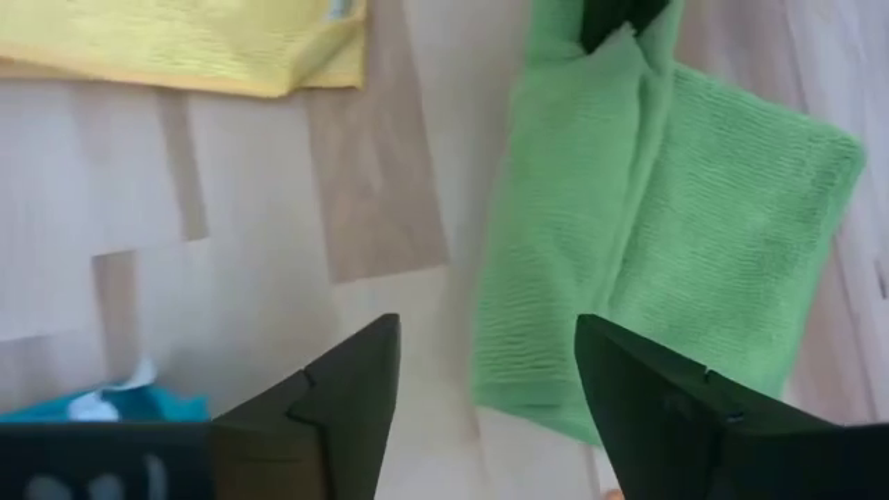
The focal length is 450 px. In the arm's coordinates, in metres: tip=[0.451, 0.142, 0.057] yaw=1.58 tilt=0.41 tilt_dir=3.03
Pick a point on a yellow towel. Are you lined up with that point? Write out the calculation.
Yellow towel: at (254, 47)
Spot straight below the gripper: (461, 307)
Gap right in the image: about -0.082 m
Gap up in the image: about 0.101 m
Image right, in the arm's axes = (cos(yaw), sin(yaw)) = (cos(1.58), sin(1.58)) = (-0.009, 1.000)
Image up, in the arm's axes = (-sin(yaw), cos(yaw)) = (-1.000, -0.009)
Move = gap right * image right + gap up * image up = -0.082 * (-0.009, 1.000) + 0.101 * (-1.000, -0.009) = (-0.100, -0.083) m
Target = tip + move = (0.451, 0.142) + (-0.100, -0.083) = (0.351, 0.059) m
Length of the move = sqrt((-0.100)^2 + (-0.083)^2) = 0.130 m
Lined up (within 0.02 m)? 0.130 >= 0.02, so no
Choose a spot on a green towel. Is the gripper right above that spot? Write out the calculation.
Green towel: at (674, 188)
Spot straight below the gripper: (461, 307)
Gap right in the image: about 0.092 m
Gap up in the image: about 0.050 m
Image right, in the arm's axes = (cos(yaw), sin(yaw)) = (cos(1.58), sin(1.58)) = (-0.009, 1.000)
Image up, in the arm's axes = (-sin(yaw), cos(yaw)) = (-1.000, -0.009)
Move = gap right * image right + gap up * image up = 0.092 * (-0.009, 1.000) + 0.050 * (-1.000, -0.009) = (-0.051, 0.092) m
Target = tip + move = (0.451, 0.142) + (-0.051, 0.092) = (0.400, 0.234) m
Length of the move = sqrt((-0.051)^2 + 0.092^2) = 0.105 m
Lined up (within 0.02 m)? 0.105 >= 0.02, so no
